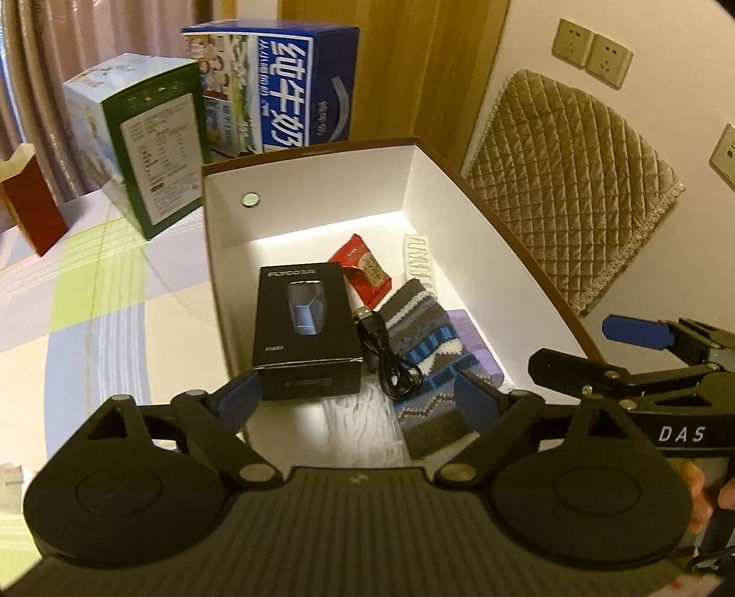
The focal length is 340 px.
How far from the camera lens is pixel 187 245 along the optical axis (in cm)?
38.0

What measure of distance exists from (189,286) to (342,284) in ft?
0.587

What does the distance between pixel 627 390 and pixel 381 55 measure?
0.614m

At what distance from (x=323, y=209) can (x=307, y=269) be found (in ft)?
0.365

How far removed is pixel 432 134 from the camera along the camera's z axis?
2.345 ft

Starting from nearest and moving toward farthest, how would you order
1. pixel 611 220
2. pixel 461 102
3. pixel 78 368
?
pixel 78 368 → pixel 611 220 → pixel 461 102

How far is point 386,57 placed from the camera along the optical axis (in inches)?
20.12

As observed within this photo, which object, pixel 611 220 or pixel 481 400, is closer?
pixel 481 400

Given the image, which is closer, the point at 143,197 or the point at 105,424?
the point at 105,424

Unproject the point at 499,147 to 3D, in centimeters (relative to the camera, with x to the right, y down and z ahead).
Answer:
(29.7, -30.6, 63.7)

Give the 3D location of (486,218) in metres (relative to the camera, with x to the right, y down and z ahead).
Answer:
(0.118, -0.068, 0.298)

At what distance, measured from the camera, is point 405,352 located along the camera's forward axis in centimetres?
28.6

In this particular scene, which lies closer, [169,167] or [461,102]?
[169,167]

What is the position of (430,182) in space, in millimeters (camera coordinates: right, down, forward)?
(80, -123, 366)

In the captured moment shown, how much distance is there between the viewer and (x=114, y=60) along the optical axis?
33.8cm

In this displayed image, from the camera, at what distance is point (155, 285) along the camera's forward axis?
34.0cm

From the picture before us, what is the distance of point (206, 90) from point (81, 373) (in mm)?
426

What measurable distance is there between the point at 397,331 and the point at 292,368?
107 millimetres

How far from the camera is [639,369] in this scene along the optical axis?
1.741 ft

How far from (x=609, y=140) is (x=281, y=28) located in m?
0.535

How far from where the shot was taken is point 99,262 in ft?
1.147

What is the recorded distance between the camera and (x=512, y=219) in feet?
2.200

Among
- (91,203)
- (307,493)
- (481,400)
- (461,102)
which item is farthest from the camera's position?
(461,102)
